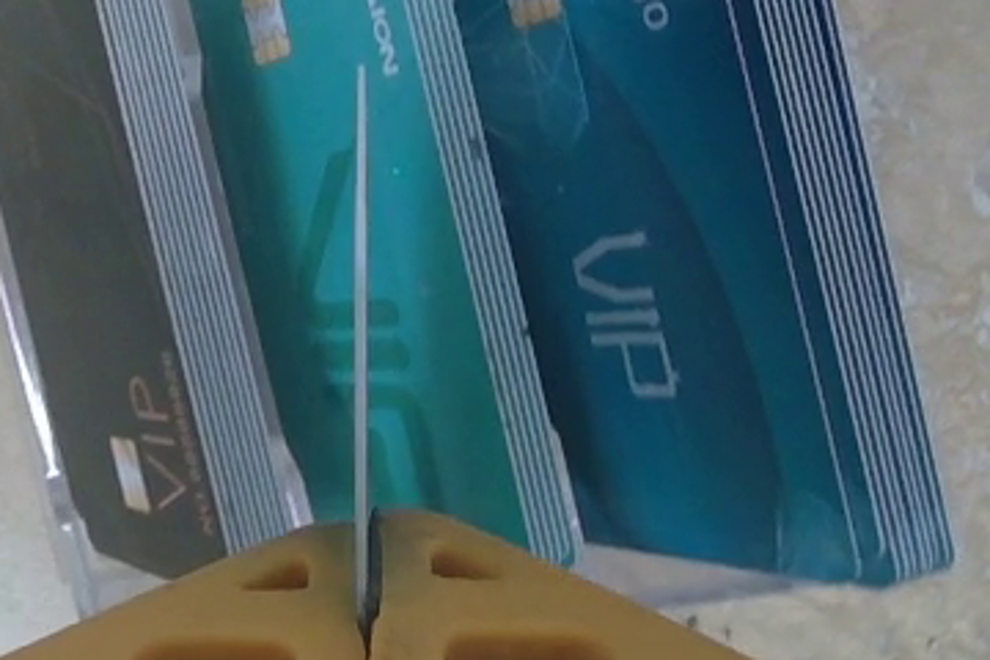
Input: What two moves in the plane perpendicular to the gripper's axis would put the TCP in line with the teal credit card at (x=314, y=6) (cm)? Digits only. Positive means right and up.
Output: (-0.8, 2.9)
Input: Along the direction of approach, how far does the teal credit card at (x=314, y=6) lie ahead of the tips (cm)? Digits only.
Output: 6.6
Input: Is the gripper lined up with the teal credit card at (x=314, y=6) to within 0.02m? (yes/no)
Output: no
